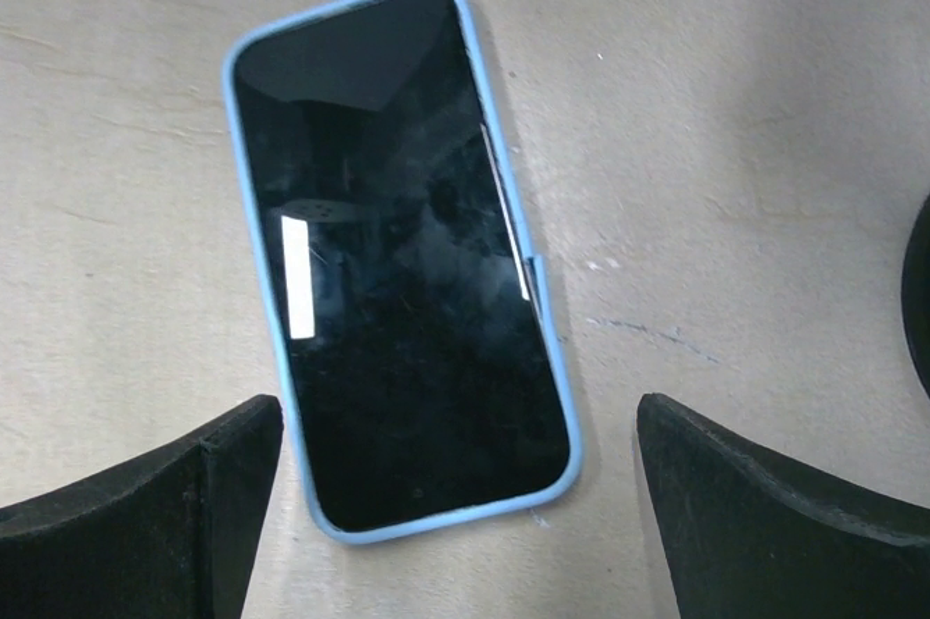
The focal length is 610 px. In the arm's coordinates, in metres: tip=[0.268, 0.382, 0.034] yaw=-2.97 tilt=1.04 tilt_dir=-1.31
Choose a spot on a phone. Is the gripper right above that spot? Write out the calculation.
Phone: at (426, 397)
Spot straight below the gripper: (469, 407)
Error right in the picture: about -0.012 m
Error up in the picture: about 0.003 m
Picture right, in the arm's axes = (cos(yaw), sin(yaw)) = (cos(-2.97), sin(-2.97)) = (-0.985, -0.171)
Picture up, in the arm's axes = (-sin(yaw), cos(yaw)) = (0.171, -0.985)
Move = error right * picture right + error up * picture up = -0.012 * (-0.985, -0.171) + 0.003 * (0.171, -0.985) = (0.012, -0.001) m
New position = tip + move = (0.268, 0.382) + (0.012, -0.001) = (0.280, 0.381) m
Distance to move = sqrt(0.012^2 + (-0.001)^2) = 0.012 m
Lined up (within 0.02 m)? 0.012 < 0.02, so yes
